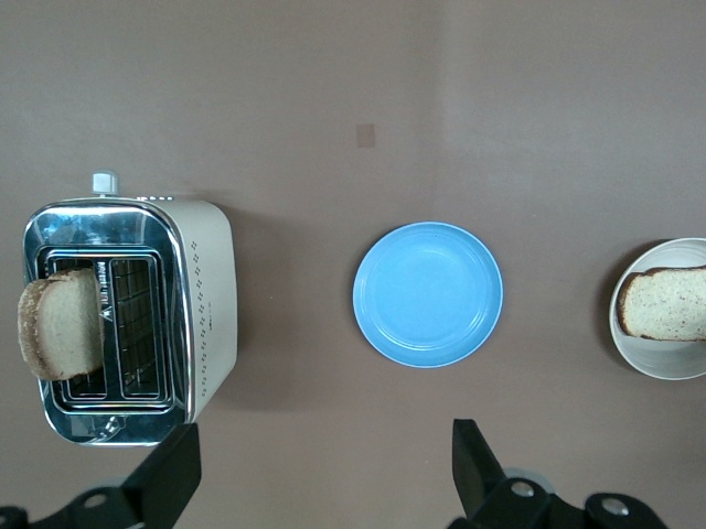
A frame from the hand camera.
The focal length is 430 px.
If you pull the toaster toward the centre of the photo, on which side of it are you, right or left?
right
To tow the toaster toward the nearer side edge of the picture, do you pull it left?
yes
